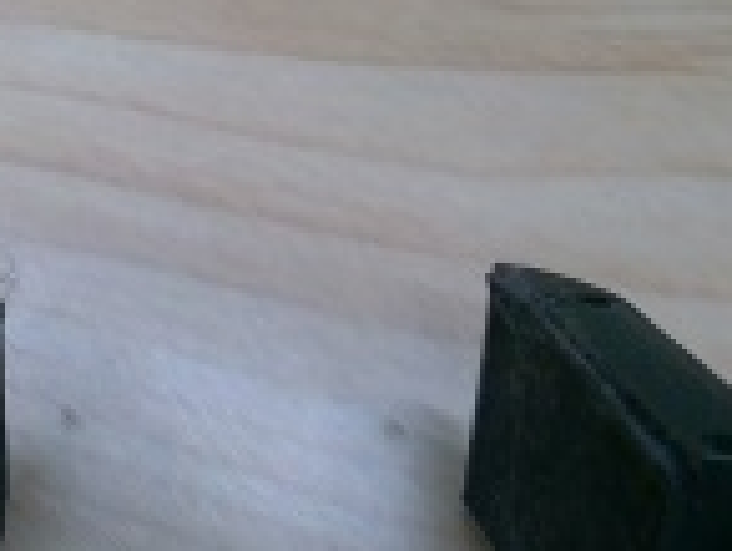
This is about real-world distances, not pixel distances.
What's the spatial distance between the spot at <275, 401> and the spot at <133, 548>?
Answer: 2.2 centimeters
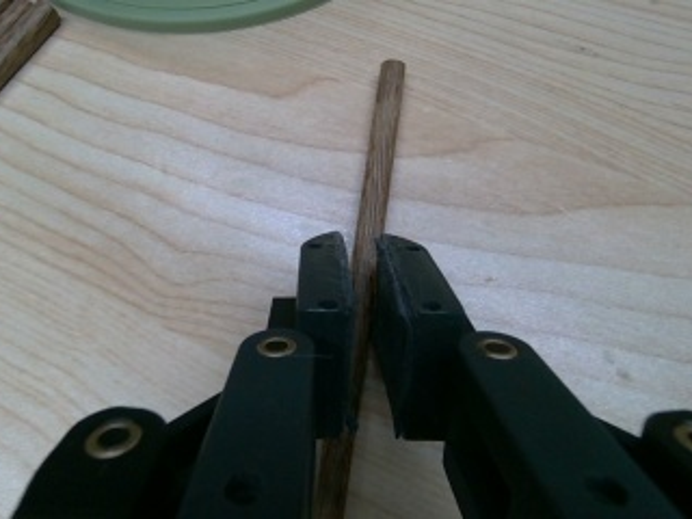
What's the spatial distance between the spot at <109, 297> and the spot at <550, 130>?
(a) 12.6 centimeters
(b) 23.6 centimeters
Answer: a
